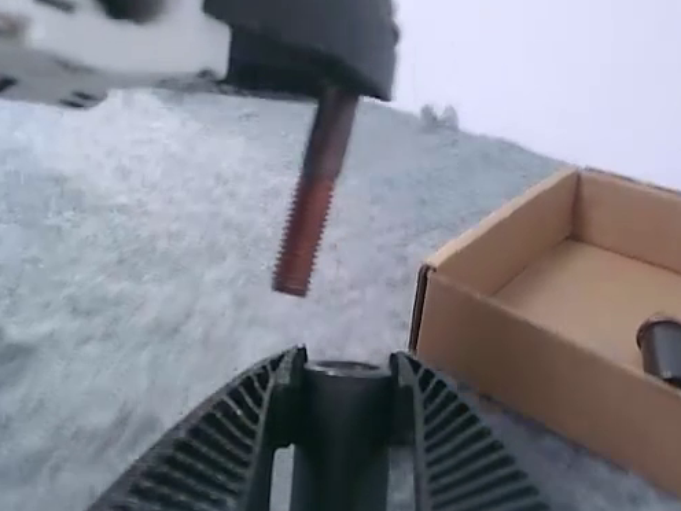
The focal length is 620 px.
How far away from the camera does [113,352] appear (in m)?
0.245

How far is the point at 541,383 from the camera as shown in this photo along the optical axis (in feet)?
0.682

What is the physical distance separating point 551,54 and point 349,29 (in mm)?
388

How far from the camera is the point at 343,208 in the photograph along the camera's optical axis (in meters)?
0.375

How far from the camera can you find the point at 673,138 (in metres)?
0.419

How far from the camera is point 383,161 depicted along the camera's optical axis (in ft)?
1.463

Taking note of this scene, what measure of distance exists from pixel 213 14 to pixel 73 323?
203 mm

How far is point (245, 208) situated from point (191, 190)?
41mm

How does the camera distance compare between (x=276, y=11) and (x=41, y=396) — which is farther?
(x=41, y=396)

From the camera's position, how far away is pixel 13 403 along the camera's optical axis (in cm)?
21.8

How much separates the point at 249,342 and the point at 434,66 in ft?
1.163

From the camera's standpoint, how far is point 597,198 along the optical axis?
32.5cm

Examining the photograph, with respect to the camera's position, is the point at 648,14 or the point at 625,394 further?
the point at 648,14

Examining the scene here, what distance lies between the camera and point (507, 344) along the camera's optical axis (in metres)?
0.212

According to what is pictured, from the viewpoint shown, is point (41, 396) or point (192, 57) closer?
point (192, 57)

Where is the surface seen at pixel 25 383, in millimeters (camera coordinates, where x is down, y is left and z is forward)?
(45, 111, 226)

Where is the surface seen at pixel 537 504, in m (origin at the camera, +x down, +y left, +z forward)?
(0.034, -0.027, 0.085)
